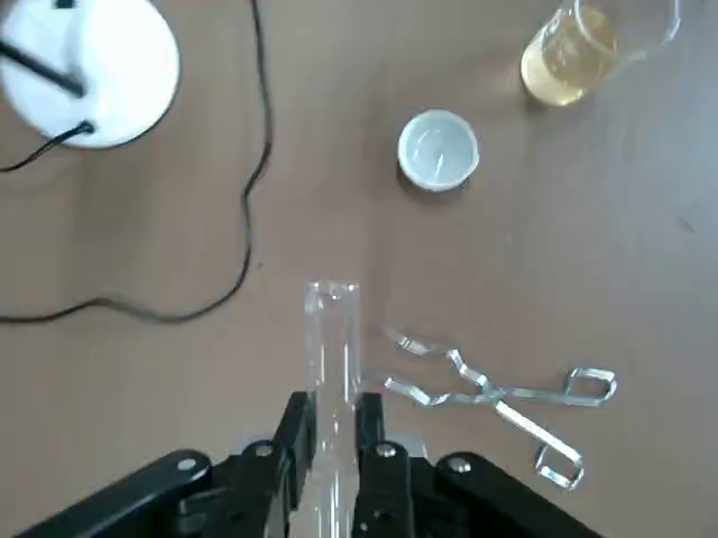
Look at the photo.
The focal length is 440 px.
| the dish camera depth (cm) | 37.0 |
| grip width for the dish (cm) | 6.9 |
